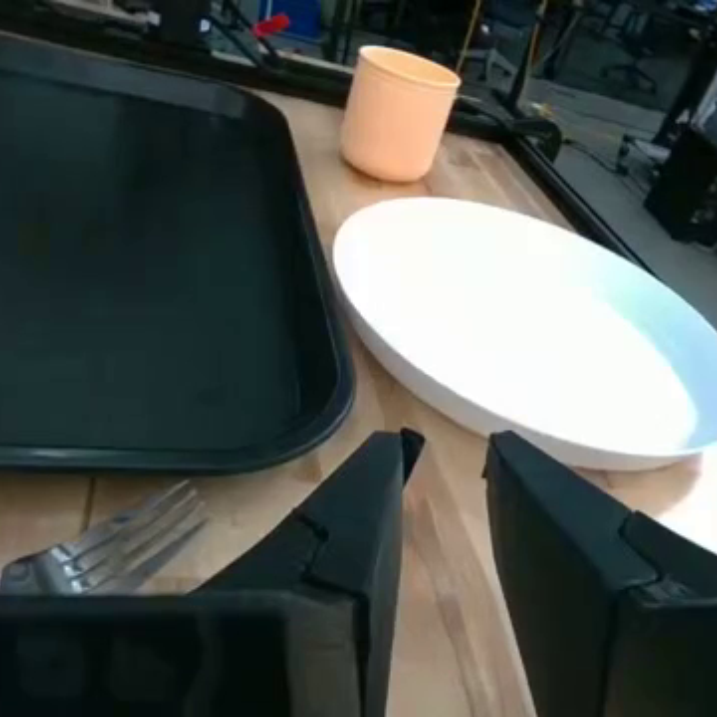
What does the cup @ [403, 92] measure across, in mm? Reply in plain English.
82mm, roughly.
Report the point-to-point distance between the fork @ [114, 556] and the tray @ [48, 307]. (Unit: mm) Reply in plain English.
That's roughly 155mm.
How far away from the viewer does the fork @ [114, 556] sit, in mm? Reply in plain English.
216mm from the camera.
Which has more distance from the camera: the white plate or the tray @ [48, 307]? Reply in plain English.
Farther: the white plate
